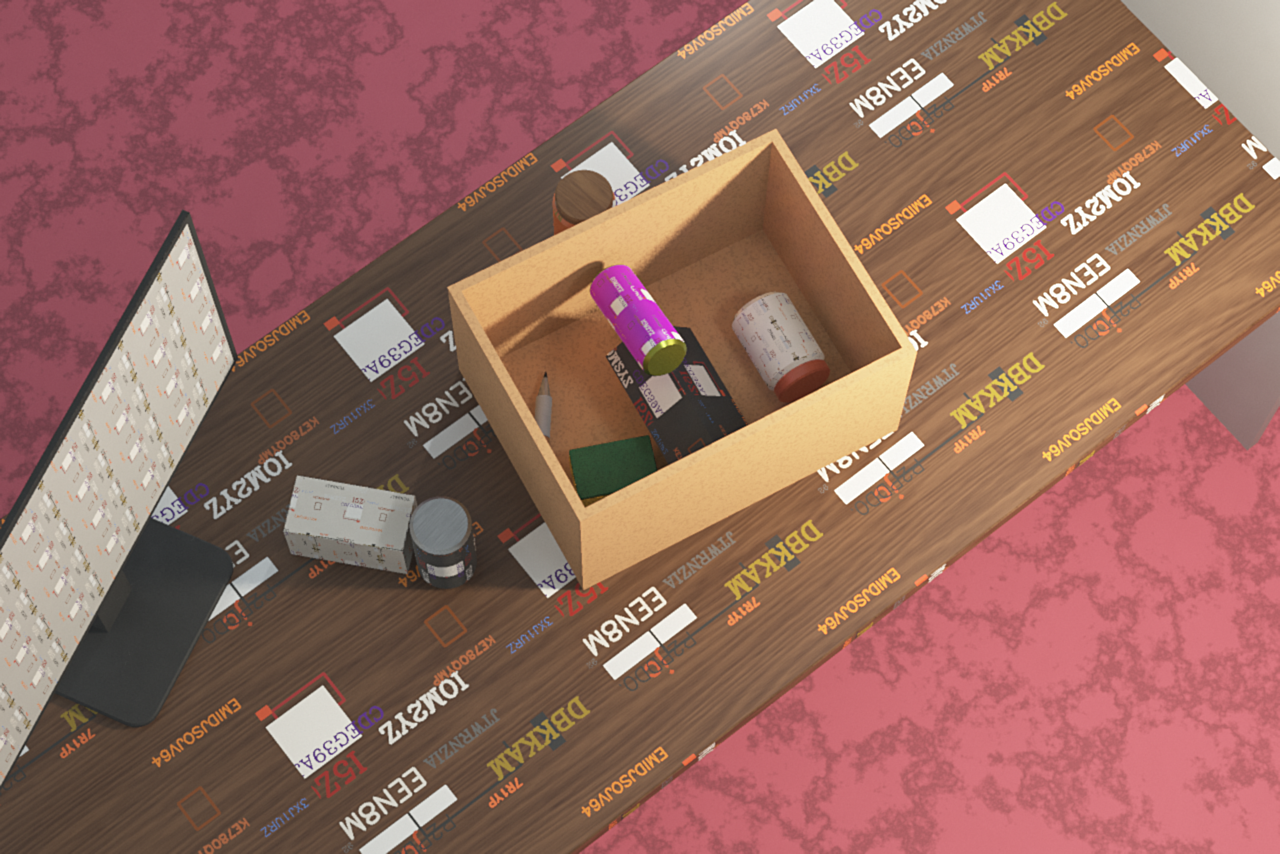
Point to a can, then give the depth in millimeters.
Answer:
[443, 542], 2844 millimeters

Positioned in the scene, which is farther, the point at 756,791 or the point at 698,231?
the point at 756,791

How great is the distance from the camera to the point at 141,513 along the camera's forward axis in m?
2.835

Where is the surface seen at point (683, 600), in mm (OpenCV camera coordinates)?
(48, 190, 2950)

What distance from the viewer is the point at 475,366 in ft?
9.596

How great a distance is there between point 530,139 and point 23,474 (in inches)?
33.87

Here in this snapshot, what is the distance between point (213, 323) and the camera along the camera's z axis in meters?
2.812

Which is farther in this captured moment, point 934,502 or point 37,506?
point 934,502

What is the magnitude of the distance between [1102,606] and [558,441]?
962 mm

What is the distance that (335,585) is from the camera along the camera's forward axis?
2.954 meters

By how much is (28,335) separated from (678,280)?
1.122 m

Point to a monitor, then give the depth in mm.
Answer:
[93, 504], 2681 mm

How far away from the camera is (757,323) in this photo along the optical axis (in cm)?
299.7

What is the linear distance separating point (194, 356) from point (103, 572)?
0.243 metres

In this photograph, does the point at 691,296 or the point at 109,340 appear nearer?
the point at 109,340

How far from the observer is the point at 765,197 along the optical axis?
3.040m

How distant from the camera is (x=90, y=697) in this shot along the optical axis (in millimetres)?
2894

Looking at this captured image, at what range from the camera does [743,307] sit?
118.57 inches

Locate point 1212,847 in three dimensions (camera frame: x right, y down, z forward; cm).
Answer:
(74.5, 54.7, 349.8)
